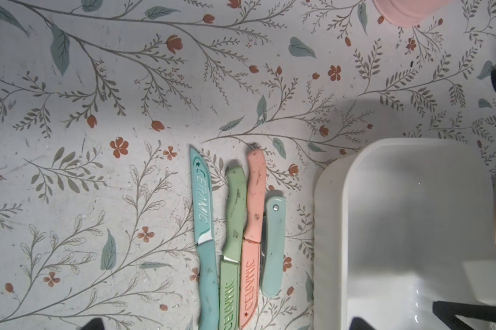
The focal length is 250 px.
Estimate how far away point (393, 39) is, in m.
0.281
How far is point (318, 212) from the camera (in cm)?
25.6
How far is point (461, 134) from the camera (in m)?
0.304
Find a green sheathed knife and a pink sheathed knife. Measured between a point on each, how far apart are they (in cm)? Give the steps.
Green sheathed knife: pixel (236, 175), depth: about 23.7 cm
Pink sheathed knife: pixel (256, 156), depth: about 24.0 cm
Difference in the image plane: about 2.5 cm
Depth difference = 24.0 - 23.7 = 0.3 cm
Total distance = sqrt(difference in the image plane^2 + depth difference^2) = sqrt(2.5^2 + 0.3^2) = 2.5 cm
